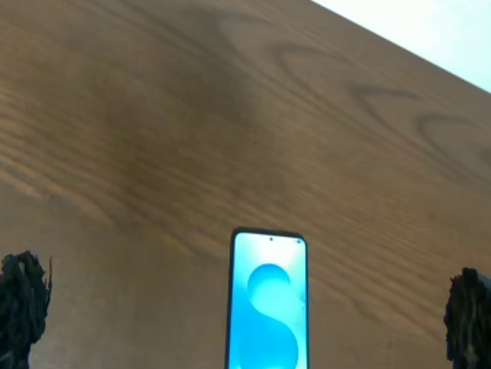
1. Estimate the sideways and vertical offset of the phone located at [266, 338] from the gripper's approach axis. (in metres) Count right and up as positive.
[+0.017, -0.254]
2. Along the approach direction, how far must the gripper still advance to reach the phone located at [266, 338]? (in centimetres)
20.2
